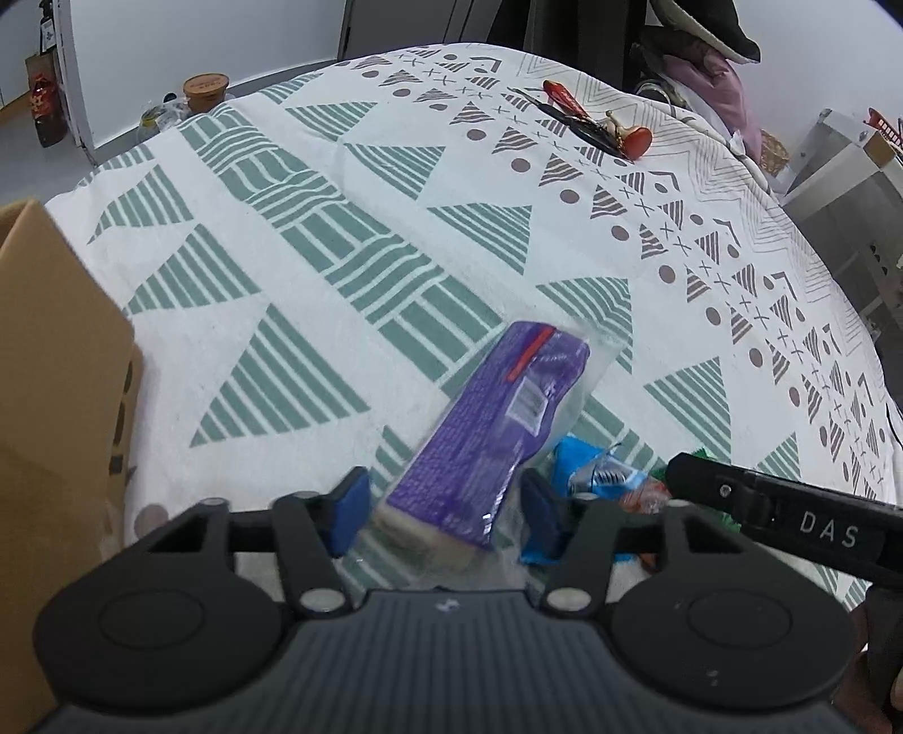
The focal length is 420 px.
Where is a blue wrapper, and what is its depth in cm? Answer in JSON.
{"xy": [593, 474], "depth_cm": 15.4}
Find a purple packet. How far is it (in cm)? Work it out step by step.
Position in the image: (497, 418)
Endpoints: (447, 412), (531, 458)
Size in the image = √((531 - 447)² + (458 - 412)²) = 96 px
Physical size ≈ 3.7 cm
Distance = focal length × physical size / size in the image = 420 × 3.7 / 96 = 16.2 cm
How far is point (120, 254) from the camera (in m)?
0.182
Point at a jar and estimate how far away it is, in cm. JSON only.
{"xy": [206, 91], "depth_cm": 79.3}
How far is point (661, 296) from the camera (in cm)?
25.5
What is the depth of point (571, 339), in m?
0.179
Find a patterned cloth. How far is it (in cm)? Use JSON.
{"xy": [350, 225], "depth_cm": 22.6}
